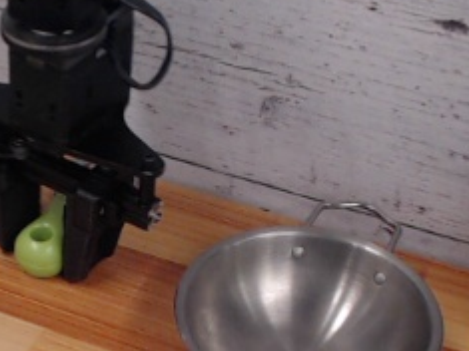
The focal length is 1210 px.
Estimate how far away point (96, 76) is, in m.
0.471
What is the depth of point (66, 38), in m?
0.444
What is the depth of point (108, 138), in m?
0.478
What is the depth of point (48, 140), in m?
0.475
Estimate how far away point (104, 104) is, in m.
0.485
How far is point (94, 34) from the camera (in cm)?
44.7
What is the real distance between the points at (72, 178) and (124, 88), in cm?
4.3
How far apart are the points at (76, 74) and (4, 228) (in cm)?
9.0
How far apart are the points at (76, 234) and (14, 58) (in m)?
0.074
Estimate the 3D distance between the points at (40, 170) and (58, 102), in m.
0.042
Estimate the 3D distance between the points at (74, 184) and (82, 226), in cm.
1.8
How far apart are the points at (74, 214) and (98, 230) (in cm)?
1.2
